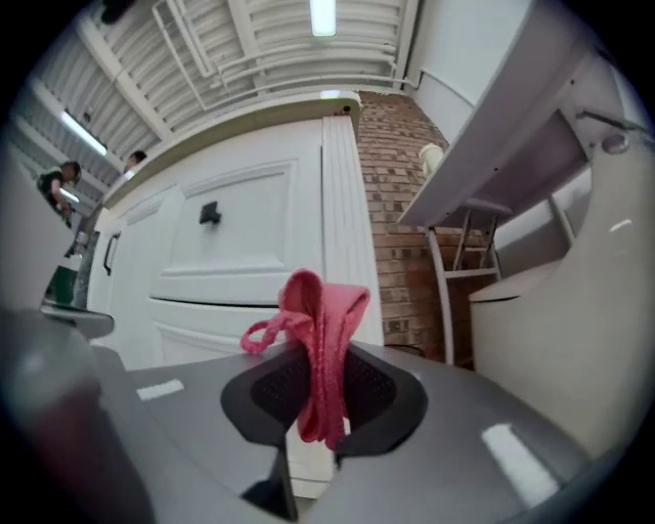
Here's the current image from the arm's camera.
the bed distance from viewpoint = Not in the image.
farther from camera (the point at [235, 215] vs the cloth) = The point at [235, 215].
the point at [332, 344] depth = 91 mm.
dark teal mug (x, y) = No dark teal mug in this image.
